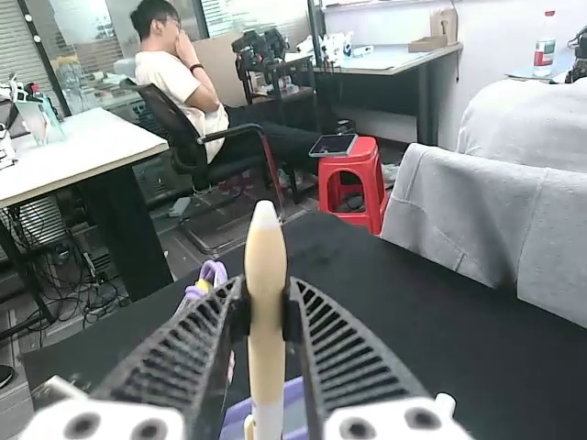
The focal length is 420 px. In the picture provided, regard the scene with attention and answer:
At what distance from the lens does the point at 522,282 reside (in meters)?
0.57

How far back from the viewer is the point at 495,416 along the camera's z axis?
43.7 centimetres

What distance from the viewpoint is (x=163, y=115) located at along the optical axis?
1757 mm

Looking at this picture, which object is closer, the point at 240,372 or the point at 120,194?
the point at 240,372

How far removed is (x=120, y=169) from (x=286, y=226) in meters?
0.88

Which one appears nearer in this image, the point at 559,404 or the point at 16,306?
the point at 559,404

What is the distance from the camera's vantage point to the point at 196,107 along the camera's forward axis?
1.85 m

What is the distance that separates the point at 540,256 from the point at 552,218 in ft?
0.18

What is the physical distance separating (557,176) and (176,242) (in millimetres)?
2033

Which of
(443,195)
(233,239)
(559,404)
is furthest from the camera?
(233,239)

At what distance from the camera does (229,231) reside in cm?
229.2

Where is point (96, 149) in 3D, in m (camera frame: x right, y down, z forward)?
(-0.730, -0.247, 1.588)

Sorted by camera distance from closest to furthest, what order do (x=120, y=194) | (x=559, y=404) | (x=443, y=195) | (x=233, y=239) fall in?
(x=559, y=404), (x=443, y=195), (x=120, y=194), (x=233, y=239)

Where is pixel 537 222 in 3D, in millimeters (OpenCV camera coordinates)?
(320, 10, 539)

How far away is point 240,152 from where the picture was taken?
2.03 metres

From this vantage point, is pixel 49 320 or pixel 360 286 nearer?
pixel 360 286

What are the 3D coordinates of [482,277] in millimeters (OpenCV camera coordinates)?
(286, 92, 616)

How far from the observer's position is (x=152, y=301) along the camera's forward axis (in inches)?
28.19

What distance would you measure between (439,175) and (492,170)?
74 mm

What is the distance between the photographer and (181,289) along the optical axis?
72.8 centimetres

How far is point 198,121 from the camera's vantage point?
1.88 m

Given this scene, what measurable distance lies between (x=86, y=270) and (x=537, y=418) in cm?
215.9

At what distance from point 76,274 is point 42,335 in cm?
41.2
